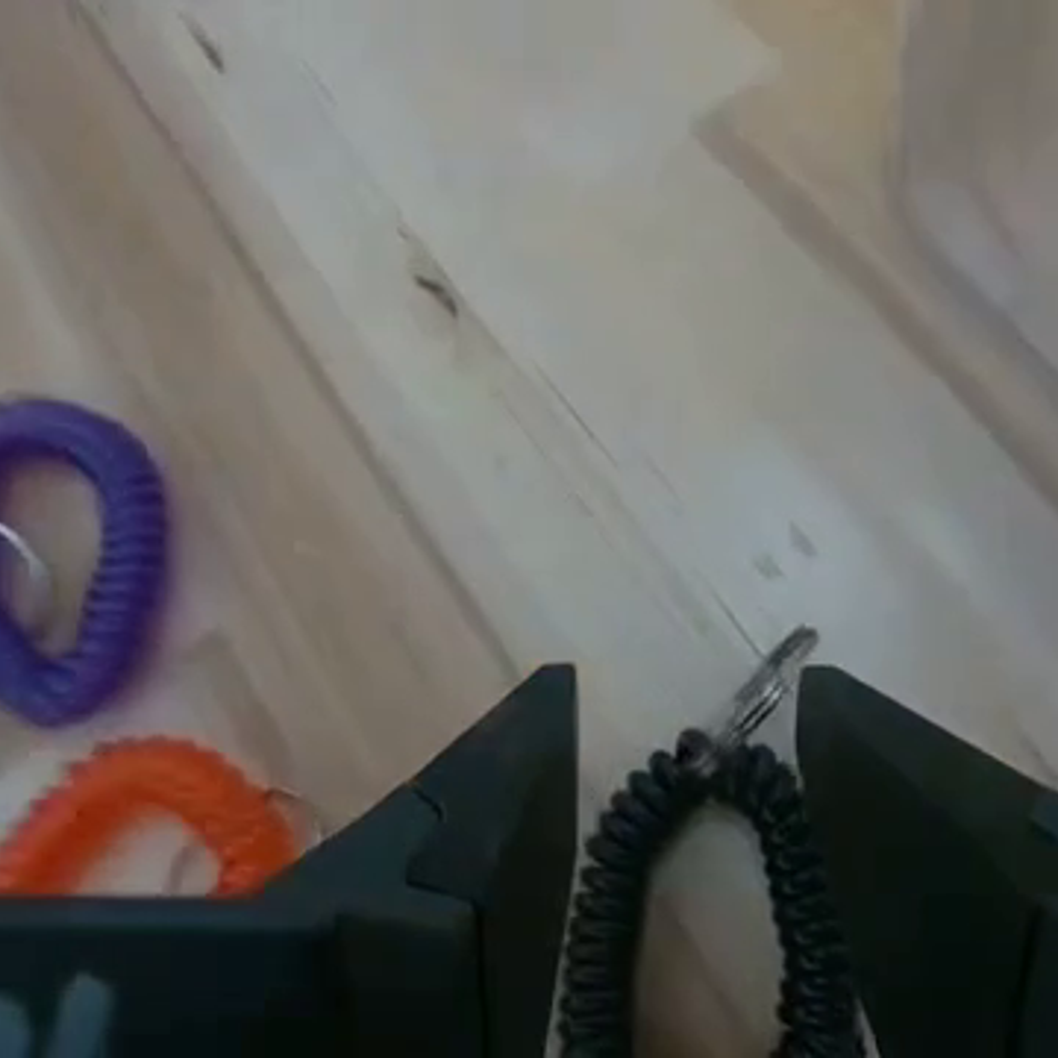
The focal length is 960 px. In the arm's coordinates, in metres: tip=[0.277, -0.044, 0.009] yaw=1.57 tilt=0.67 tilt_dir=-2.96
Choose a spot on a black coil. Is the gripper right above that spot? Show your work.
Black coil: at (742, 777)
Going straight down, the gripper lands at: (699, 720)
Error right in the image ≈ 0.006 m
Error up in the image ≈ -0.008 m
Image right, in the arm's axes = (cos(yaw), sin(yaw)) = (cos(1.57), sin(1.57)) = (0.001, 1.000)
Image up, in the arm's axes = (-sin(yaw), cos(yaw)) = (-1.000, 0.001)
Move = error right × image right + error up × image up = 0.006 × (0.001, 1.000) + (-0.008) × (-1.000, 0.001) = (0.008, 0.006) m
Goal = tip + move = (0.277, -0.044) + (0.008, 0.006) = (0.285, -0.038) m
Length of the move = √(0.008² + 0.006²) = 0.010 m
Lined up (within 0.02 m)? 0.010 < 0.02, so yes
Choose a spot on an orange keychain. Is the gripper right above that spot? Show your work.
Orange keychain: at (145, 777)
Going straight down, the gripper lands at: (699, 720)
Error right in the image ≈ -0.079 m
Error up in the image ≈ -0.008 m
Image right, in the arm's axes = (cos(yaw), sin(yaw)) = (cos(1.57), sin(1.57)) = (0.001, 1.000)
Image up, in the arm's axes = (-sin(yaw), cos(yaw)) = (-1.000, 0.001)
Move = error right × image right + error up × image up = -0.079 × (0.001, 1.000) + (-0.008) × (-1.000, 0.001) = (0.008, -0.079) m
Goal = tip + move = (0.277, -0.044) + (0.008, -0.079) = (0.285, -0.123) m
Length of the move = √(0.008² + (-0.079)²) = 0.079 m
Lined up (within 0.02 m)? 0.079 ≥ 0.02, so no
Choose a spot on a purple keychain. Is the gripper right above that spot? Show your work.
Purple keychain: at (54, 689)
Going straight down, the gripper lands at: (699, 720)
Error right in the image ≈ -0.095 m
Error up in the image ≈ 0.005 m
Image right, in the arm's axes = (cos(yaw), sin(yaw)) = (cos(1.57), sin(1.57)) = (0.001, 1.000)
Image up, in the arm's axes = (-sin(yaw), cos(yaw)) = (-1.000, 0.001)
Move = error right × image right + error up × image up = -0.095 × (0.001, 1.000) + 0.005 × (-1.000, 0.001) = (-0.005, -0.095) m
Goal = tip + move = (0.277, -0.044) + (-0.005, -0.095) = (0.272, -0.139) m
Length of the move = √((-0.005)² + (-0.095)²) = 0.095 m
Lined up (within 0.02 m)? 0.095 ≥ 0.02, so no
